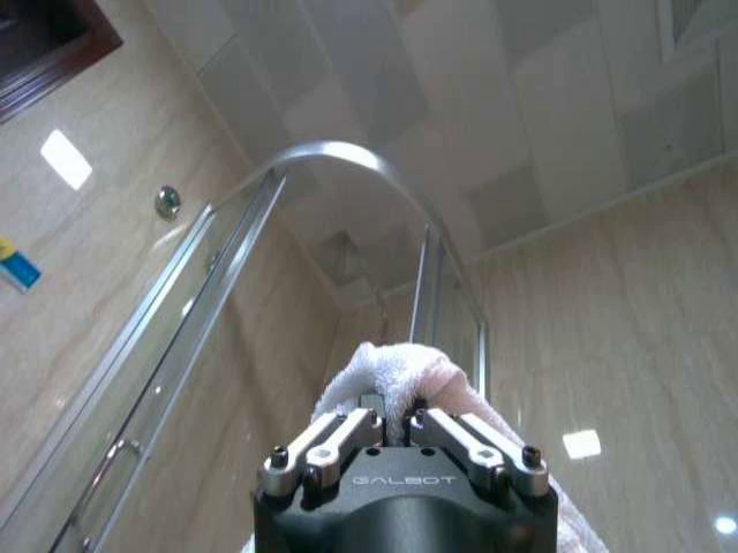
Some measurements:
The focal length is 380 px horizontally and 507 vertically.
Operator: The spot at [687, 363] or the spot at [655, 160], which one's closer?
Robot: The spot at [687, 363].
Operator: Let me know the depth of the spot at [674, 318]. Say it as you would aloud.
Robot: One hundred twenty-two centimetres.
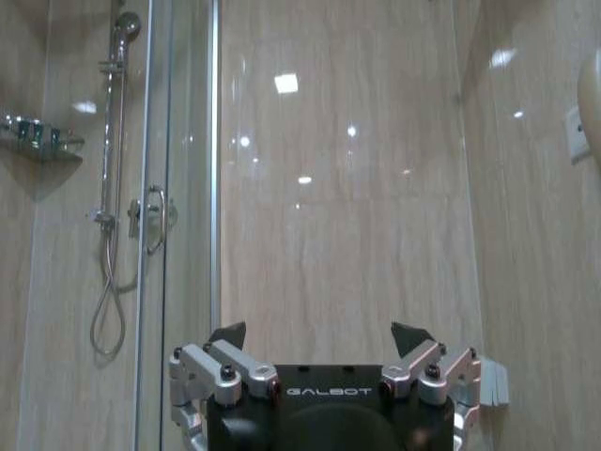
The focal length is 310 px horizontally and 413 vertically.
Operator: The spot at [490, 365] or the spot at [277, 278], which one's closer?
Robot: The spot at [490, 365].
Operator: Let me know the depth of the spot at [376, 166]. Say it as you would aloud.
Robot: One hundred thirty-six centimetres.
